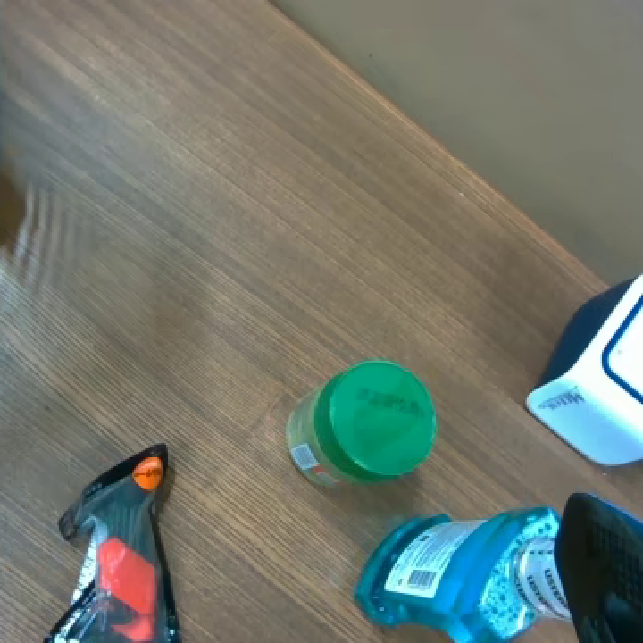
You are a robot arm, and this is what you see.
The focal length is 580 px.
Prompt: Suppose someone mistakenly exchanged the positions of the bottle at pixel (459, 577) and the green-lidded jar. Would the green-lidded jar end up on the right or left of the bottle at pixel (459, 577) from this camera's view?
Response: right

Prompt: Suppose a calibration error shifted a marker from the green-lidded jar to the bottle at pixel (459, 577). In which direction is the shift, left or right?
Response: right

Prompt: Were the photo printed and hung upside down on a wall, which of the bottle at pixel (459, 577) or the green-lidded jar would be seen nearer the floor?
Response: the green-lidded jar

